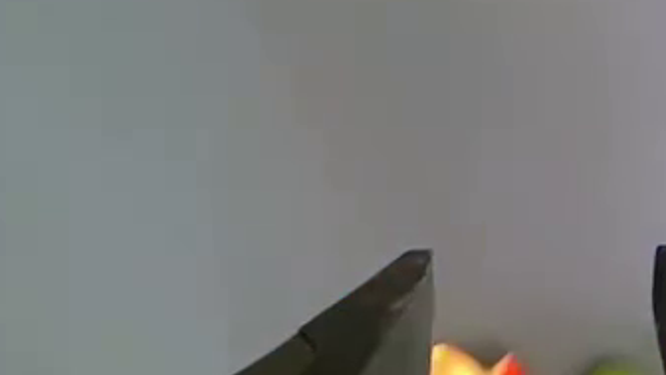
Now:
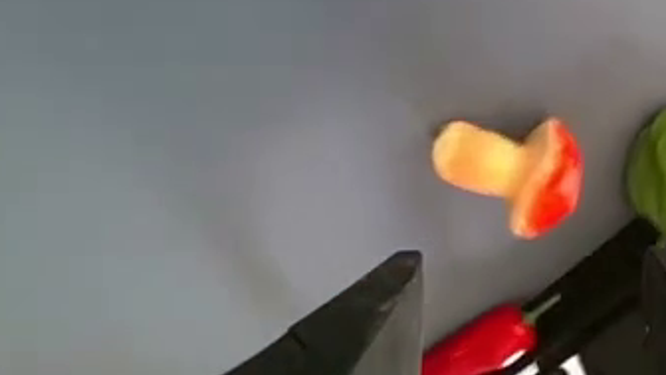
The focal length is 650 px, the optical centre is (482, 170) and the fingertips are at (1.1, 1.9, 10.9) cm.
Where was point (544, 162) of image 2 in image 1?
[487, 374]
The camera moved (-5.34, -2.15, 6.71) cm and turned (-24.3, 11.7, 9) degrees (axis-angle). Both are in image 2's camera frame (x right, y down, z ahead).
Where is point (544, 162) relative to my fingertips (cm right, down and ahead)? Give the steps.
Match in image 1: (487, 374)
Lens distortion: small
Corrected for the turn = (487, 374) rotated by (24.3, -11.7, -9) degrees = (363, 100)
Parallax in x = 363 - 544 = -181 px
Pixels from centre = 363 - 482 = -119 px
Depth = (focal length * move right - pixels from centre * move ahead) / parallax = (650 * (-5.34) - (-119) * 6.71) / (-181) = (-3471 - (-798.49)) / (-181) = -2672.51 / (-181) = 14.8 cm
Right of the camera = (x - centre x) * depth / focal length = (544 - 482) * 14.8 / 650 = 1.4 cm
Down from the camera = (y - centre y) * depth / focal length = (162 - 170) * 14.8 / 650 = -0.2 cm
From the fingertips = (right, down, depth) - fingertips = (1.4, -0.2, 14.8) - (1.1, 1.9, 10.9) = (0.3, -2.1, 3.9) cm
Would the fingertips close on that exact spot? no
